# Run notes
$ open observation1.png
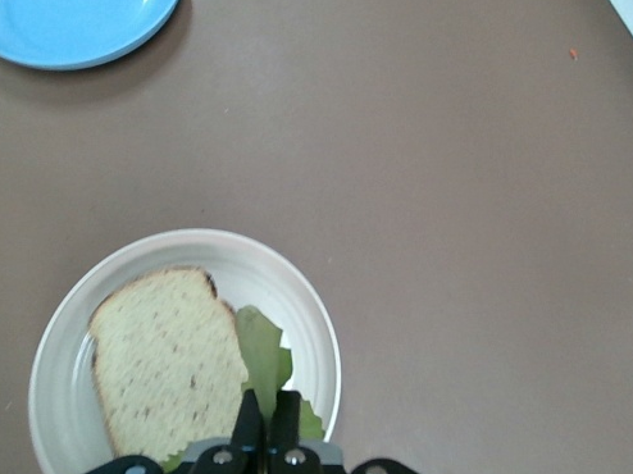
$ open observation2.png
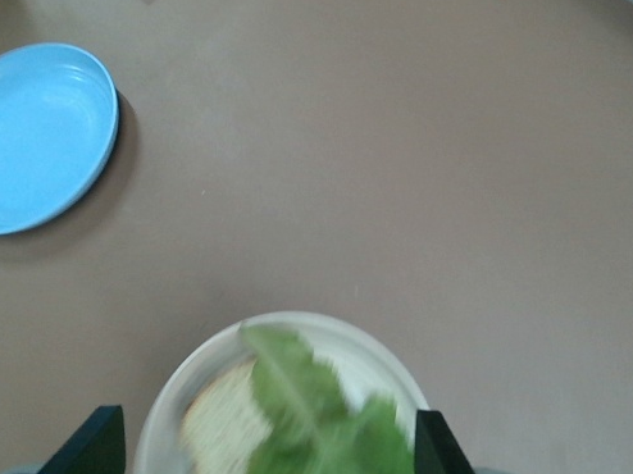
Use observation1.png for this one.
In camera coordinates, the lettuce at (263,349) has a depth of one hundred fifty-six millimetres.
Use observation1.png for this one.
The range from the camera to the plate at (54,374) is three hundred fourteen millimetres.
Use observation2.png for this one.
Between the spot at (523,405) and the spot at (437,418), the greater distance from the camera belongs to the spot at (523,405).
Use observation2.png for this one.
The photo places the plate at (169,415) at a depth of three hundred forty-one millimetres.
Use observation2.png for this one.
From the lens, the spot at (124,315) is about three hundred ninety-six millimetres away.
